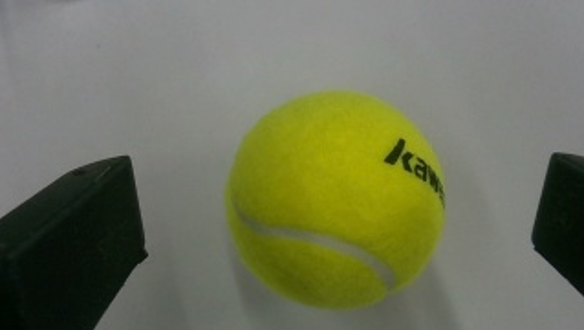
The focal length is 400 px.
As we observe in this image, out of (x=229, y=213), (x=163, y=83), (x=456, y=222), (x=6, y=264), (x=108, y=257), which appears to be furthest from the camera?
(x=163, y=83)

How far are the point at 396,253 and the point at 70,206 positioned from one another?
7.1cm

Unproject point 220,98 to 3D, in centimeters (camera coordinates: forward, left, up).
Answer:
(17.3, 3.0, 2.9)

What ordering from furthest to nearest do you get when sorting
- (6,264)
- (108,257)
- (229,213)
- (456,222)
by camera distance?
(456,222) → (229,213) → (108,257) → (6,264)

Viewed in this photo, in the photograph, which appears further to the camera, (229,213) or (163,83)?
(163,83)

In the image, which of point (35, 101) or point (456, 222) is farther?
point (35, 101)

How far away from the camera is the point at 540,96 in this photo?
16.4 cm

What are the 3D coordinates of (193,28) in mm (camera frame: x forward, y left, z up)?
(182, 44, 61)

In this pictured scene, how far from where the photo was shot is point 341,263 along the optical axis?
0.313ft

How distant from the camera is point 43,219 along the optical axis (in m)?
0.064

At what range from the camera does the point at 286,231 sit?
0.317 ft

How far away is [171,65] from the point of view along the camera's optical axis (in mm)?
178

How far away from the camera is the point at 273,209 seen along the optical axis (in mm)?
98

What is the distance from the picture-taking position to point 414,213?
0.318 feet

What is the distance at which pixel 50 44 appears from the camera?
184mm

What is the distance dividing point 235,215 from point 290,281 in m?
0.023

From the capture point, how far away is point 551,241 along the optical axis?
0.270 ft

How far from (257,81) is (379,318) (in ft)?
0.356

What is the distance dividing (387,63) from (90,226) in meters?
0.139

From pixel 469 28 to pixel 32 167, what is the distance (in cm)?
19.7

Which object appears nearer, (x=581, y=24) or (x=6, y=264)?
(x=6, y=264)

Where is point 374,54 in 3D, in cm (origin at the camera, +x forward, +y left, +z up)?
(17.4, -3.6, 4.8)

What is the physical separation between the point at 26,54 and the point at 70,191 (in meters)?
0.147
